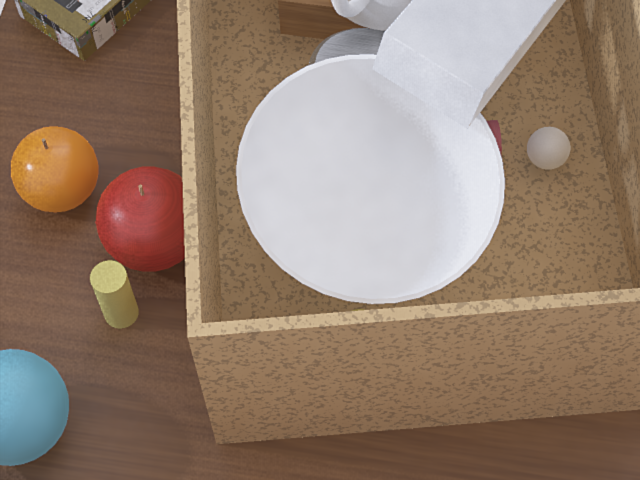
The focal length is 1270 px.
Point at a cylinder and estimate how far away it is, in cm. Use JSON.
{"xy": [114, 294], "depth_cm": 83.4}
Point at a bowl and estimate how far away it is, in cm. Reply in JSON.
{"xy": [366, 184], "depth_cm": 81.0}
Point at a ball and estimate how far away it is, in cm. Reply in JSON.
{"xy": [548, 148], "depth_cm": 90.5}
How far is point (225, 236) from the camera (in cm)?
90.8
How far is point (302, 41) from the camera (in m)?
0.990
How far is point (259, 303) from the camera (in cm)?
88.2
